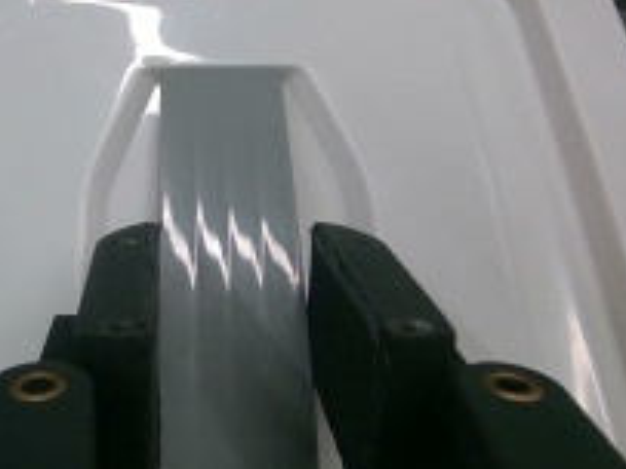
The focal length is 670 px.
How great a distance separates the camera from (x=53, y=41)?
14.3cm

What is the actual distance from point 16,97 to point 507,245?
0.328ft

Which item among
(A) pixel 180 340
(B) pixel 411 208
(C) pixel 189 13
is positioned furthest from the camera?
(C) pixel 189 13

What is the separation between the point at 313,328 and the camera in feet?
0.32

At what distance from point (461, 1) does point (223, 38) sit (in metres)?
0.06

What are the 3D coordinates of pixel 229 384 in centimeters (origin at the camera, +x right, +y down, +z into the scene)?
(-1.2, 2.1, 9.3)

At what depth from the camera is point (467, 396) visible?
7.2cm

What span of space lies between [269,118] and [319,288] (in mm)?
46

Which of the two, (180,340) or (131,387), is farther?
(180,340)

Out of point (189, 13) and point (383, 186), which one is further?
point (189, 13)

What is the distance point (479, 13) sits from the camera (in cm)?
16.7

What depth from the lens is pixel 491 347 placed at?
0.12m

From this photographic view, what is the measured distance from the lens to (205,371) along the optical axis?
9.3 centimetres

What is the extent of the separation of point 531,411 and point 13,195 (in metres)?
0.09

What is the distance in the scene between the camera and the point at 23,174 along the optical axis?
0.12 m

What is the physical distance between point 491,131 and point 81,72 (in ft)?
0.28

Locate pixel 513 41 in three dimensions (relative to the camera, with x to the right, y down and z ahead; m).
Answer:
(0.044, -0.043, 0.162)

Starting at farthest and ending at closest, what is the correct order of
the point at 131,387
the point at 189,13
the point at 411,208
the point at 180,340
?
the point at 189,13 > the point at 411,208 > the point at 180,340 > the point at 131,387

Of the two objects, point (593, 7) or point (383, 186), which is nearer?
point (383, 186)

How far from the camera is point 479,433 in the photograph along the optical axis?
0.07m

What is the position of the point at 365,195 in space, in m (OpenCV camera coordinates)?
(0.009, -0.007, 0.130)

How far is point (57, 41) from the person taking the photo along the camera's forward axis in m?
0.14

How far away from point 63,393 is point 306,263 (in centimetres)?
5.4
